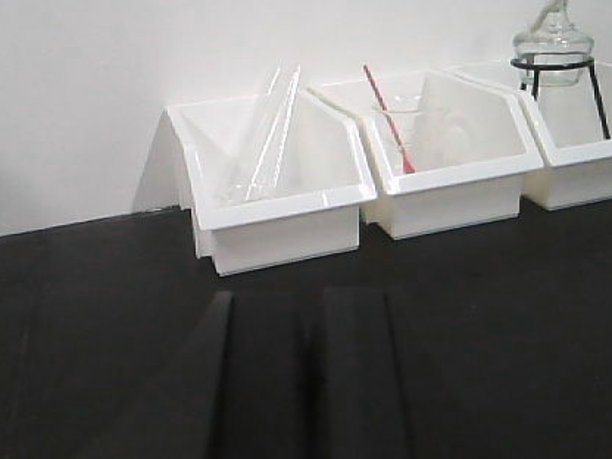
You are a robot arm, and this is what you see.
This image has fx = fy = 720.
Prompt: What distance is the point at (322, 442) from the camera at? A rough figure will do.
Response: 83 millimeters

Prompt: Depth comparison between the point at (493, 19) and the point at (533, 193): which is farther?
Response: the point at (493, 19)

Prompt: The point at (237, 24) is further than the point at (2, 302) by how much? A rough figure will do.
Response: 138 millimeters

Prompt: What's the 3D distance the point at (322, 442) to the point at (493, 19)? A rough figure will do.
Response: 836 millimeters

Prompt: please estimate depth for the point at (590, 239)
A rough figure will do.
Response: 633 millimeters

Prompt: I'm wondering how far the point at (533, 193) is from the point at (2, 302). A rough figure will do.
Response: 495 millimeters

